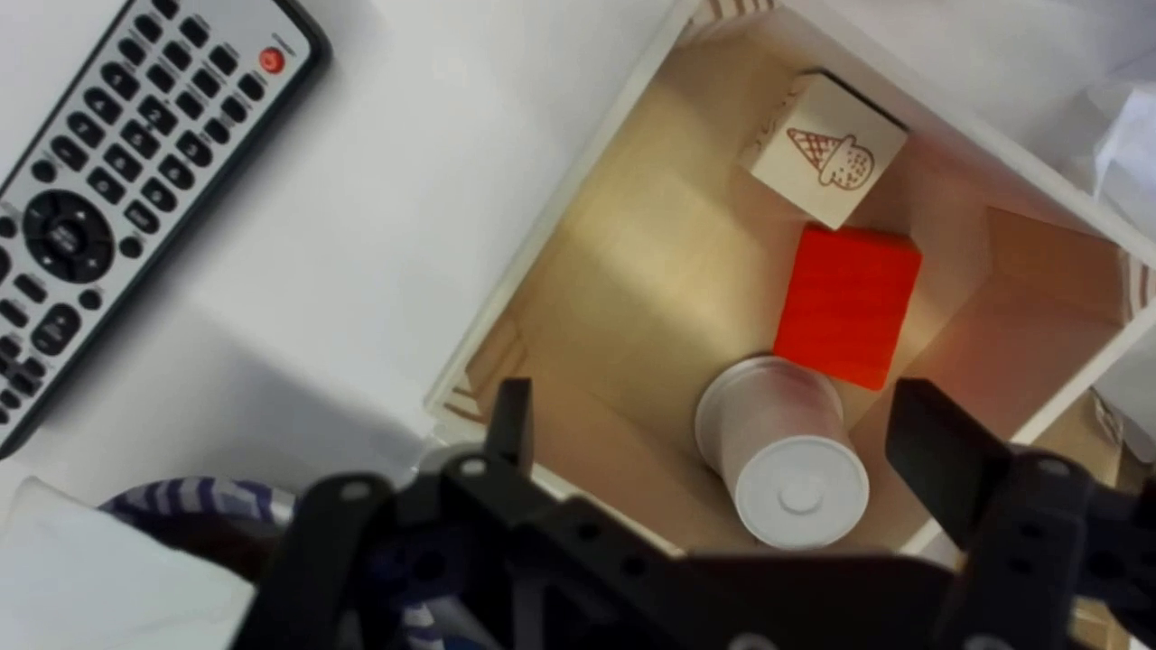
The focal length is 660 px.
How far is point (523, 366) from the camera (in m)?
0.23
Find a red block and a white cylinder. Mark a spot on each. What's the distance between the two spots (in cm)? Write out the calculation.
Red block: pixel (856, 264), depth ≈ 19.8 cm
White cylinder: pixel (772, 439), depth ≈ 18.8 cm
Gap across the image ≈ 5.8 cm
Depth gap = 19.8 − 18.8 = 1.0 cm
Straight-line distance = √(gap across the image² + depth gap²) = √(5.8² + 1.0²) = 5.9 cm
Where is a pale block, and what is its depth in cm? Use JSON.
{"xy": [825, 147], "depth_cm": 17.9}
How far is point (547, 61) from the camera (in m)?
0.21
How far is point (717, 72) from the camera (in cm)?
20.3
